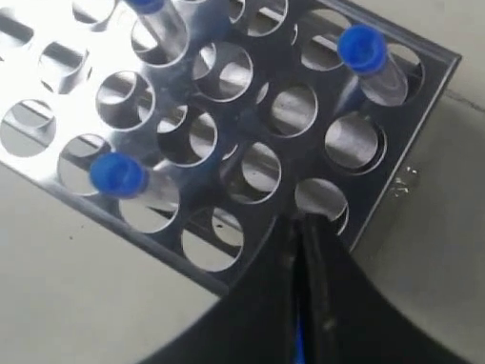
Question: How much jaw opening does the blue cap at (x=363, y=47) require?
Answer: Probably around 1.3 centimetres.

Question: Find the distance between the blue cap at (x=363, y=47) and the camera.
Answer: Looks like 12.5 centimetres.

